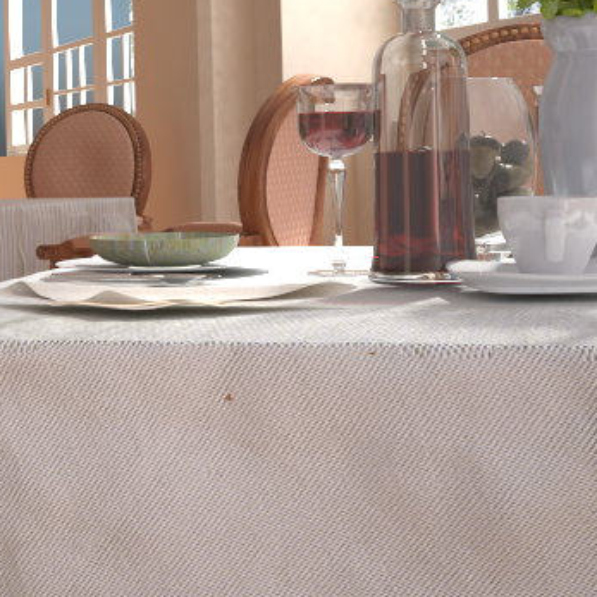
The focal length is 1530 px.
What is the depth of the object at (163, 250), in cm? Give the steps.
Edges: (90, 245), (236, 245)
True size ~ 11.4 cm
Size in the image = 236 - 90 = 146 px
Depth = focal length * true size / size in the image = 1530 * 11.4 / 146 = 119.5 cm
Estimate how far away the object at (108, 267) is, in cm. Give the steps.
Edges: (48, 270), (269, 267)
True size ~ 17.3 cm
Size in the image = sqrt((269 - 48)**2 + (270 - 267)**2) = 221 px
Depth = focal length * true size / size in the image = 1530 * 17.3 / 221 = 119.8 cm
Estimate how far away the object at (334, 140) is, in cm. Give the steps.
Edges: (333, 83), (333, 275)
True size ~ 13.7 cm
Size in the image = 275 - 83 = 192 px
Depth = focal length * true size / size in the image = 1530 * 13.7 / 192 = 109.2 cm
